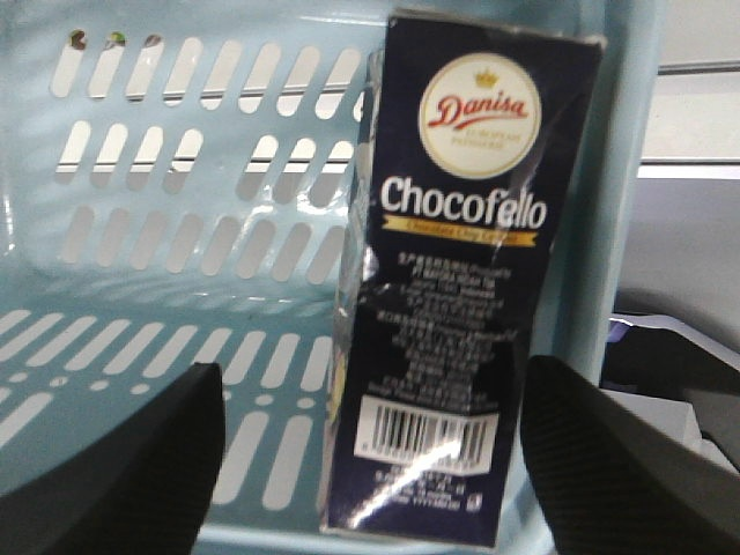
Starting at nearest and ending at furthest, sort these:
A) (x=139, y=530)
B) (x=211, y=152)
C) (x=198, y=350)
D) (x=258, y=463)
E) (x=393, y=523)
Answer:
(x=139, y=530) < (x=393, y=523) < (x=258, y=463) < (x=198, y=350) < (x=211, y=152)

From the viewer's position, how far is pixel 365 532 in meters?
0.132

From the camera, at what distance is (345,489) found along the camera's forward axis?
128 millimetres

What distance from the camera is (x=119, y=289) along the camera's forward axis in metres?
0.296

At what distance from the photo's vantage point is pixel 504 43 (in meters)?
0.102

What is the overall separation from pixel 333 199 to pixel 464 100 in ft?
0.572

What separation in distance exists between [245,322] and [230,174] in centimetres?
7.3

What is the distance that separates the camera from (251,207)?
28.1 centimetres

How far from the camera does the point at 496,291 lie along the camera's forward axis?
11.1 cm

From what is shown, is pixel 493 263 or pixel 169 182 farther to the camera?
pixel 169 182

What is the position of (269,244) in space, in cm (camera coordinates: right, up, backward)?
(-4.9, 0.7, -28.4)

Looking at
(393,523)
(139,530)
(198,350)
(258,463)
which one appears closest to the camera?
(139,530)

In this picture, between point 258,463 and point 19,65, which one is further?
point 19,65

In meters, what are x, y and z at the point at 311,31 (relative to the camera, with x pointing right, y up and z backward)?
(-0.026, 0.102, -0.256)

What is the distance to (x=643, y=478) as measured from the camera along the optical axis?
75 millimetres

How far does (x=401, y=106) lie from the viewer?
0.105 meters

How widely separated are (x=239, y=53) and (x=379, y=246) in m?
0.187

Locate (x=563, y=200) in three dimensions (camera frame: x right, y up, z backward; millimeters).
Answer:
(36, 11, -107)

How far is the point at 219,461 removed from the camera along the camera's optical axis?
117mm

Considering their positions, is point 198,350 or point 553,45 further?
point 198,350

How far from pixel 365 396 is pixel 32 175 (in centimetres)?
25.1

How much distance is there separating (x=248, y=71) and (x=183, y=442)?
0.677 feet

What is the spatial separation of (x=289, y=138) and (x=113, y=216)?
0.101 meters
